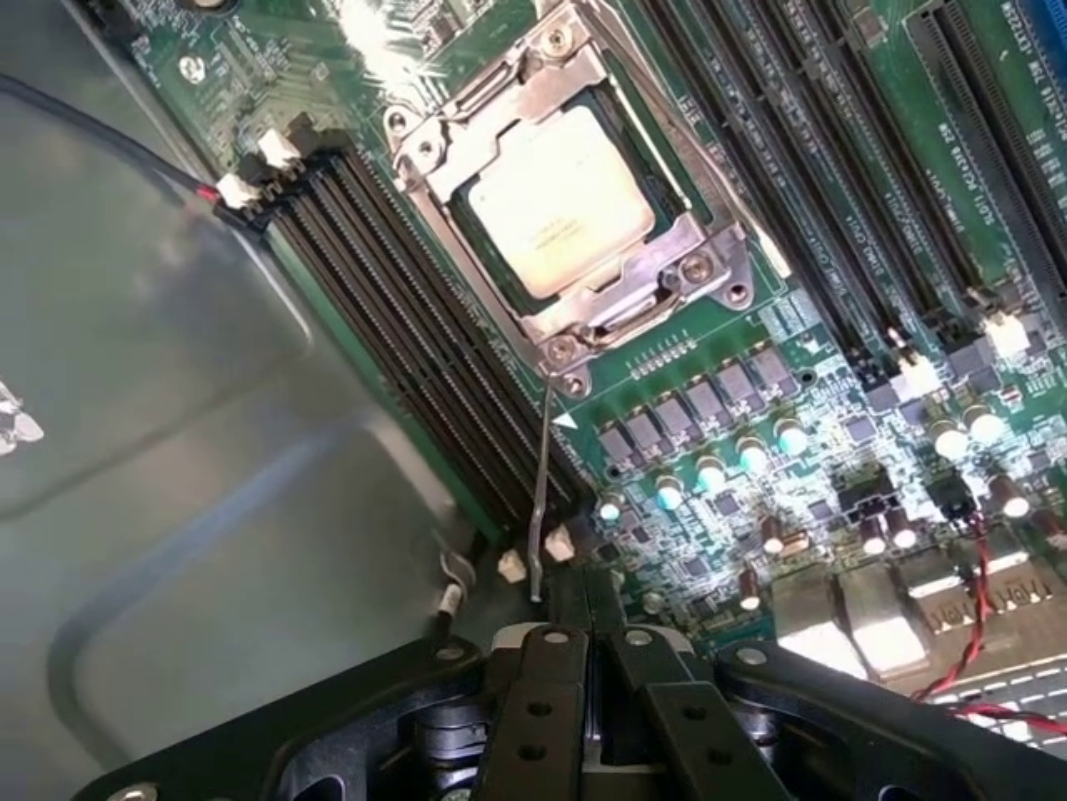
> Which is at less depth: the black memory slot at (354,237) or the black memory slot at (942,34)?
The black memory slot at (942,34)
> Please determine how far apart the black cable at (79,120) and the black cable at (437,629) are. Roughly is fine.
7 inches
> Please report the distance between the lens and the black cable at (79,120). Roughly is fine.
7 inches
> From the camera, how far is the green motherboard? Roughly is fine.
7 inches
